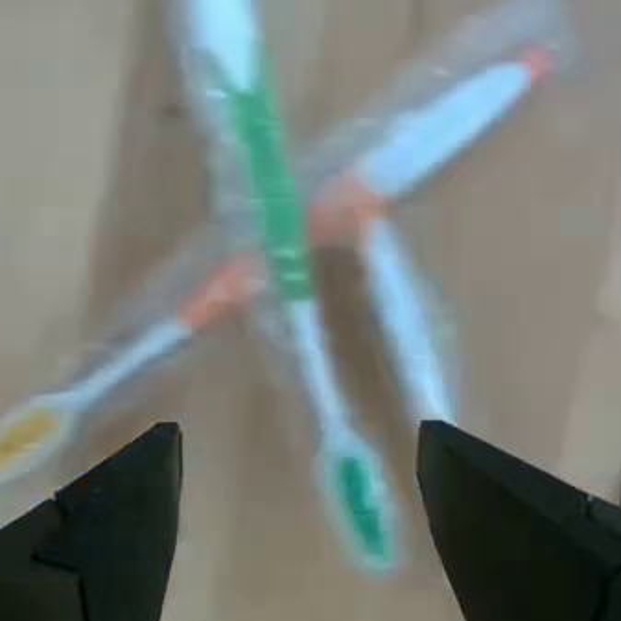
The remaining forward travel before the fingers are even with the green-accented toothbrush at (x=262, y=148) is 0.048 m.
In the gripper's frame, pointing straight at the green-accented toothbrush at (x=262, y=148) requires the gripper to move up.
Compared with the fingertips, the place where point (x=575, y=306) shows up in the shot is higher.
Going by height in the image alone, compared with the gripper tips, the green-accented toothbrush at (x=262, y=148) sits higher.
